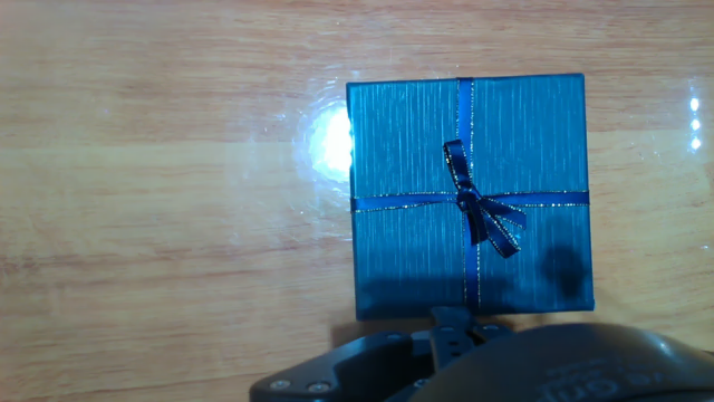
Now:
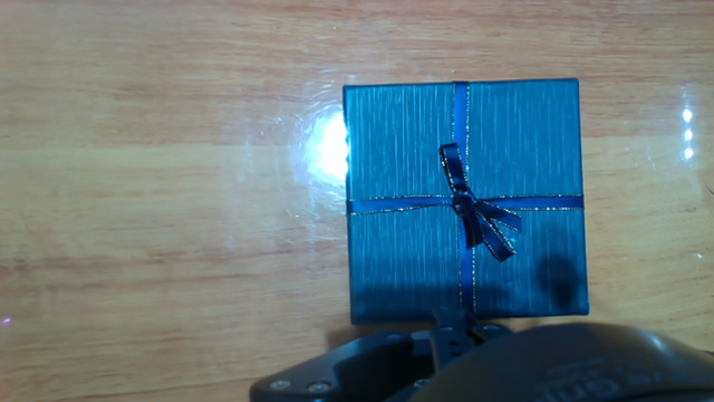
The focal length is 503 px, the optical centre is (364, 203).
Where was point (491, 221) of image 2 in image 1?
[495, 218]
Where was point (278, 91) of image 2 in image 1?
[282, 87]
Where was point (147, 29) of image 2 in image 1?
[151, 26]
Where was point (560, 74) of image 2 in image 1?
[565, 68]
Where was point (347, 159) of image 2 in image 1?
[351, 155]
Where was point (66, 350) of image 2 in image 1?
[74, 346]
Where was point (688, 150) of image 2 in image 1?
[695, 143]
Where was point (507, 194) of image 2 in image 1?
[511, 191]
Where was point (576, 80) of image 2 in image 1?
[581, 76]
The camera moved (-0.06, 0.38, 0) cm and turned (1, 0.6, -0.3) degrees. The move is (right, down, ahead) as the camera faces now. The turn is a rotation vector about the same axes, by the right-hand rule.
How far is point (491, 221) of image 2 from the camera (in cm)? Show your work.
In image 1: (495, 218)
Lens distortion: small
With the camera's turn undone = (495, 218) rotated by (-1, -0.6, 0.3) degrees = (489, 227)
Shift in y = 227 - 221 = 6 px, too small to triangulate
Depth ≈ 31.5 cm
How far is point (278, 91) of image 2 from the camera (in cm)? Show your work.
In image 1: (282, 87)
Lens distortion: small
With the camera's turn undone = (282, 87) rotated by (-1, -0.6, 0.3) degrees = (277, 96)
Shift in y = 96 - 91 = 5 px, too small to triangulate
Depth ≈ 39.2 cm
